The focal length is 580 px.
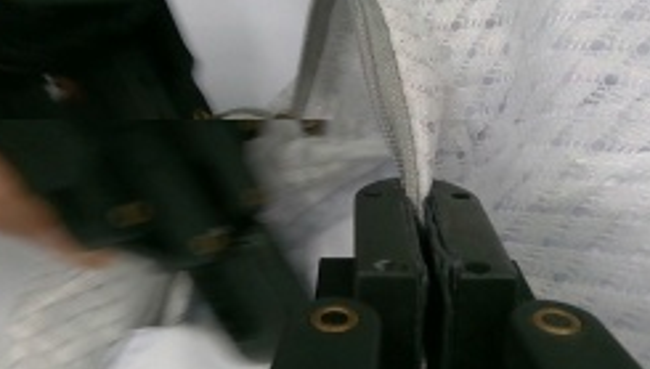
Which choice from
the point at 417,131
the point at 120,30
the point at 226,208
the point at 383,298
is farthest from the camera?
the point at 226,208

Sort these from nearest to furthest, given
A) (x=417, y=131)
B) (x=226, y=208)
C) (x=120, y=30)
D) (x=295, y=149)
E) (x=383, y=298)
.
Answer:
(x=383, y=298), (x=417, y=131), (x=120, y=30), (x=226, y=208), (x=295, y=149)

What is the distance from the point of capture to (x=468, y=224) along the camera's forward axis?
87mm

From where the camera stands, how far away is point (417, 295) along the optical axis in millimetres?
75

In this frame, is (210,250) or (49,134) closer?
(49,134)

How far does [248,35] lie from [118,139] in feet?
0.389

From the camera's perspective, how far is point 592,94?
156 mm

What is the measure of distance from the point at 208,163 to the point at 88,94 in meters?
0.034

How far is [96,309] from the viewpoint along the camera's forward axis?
19.0 cm

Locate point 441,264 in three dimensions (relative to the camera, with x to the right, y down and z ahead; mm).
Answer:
(16, 11, 79)

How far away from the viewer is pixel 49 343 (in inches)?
7.28

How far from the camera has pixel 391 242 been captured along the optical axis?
8.2 centimetres

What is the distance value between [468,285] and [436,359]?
0.044 feet

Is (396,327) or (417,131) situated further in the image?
(417,131)

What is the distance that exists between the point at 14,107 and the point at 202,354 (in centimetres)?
10.1

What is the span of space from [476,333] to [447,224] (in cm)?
1.9

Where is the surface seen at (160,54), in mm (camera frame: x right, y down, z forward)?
(-42, -34, 151)

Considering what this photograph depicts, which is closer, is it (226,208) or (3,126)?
(3,126)

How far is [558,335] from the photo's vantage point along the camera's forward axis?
65mm

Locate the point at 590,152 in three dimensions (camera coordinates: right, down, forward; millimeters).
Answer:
(72, -9, 153)

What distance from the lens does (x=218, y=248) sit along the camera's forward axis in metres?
0.156

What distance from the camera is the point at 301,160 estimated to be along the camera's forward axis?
18.6cm

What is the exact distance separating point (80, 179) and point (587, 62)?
0.440 feet
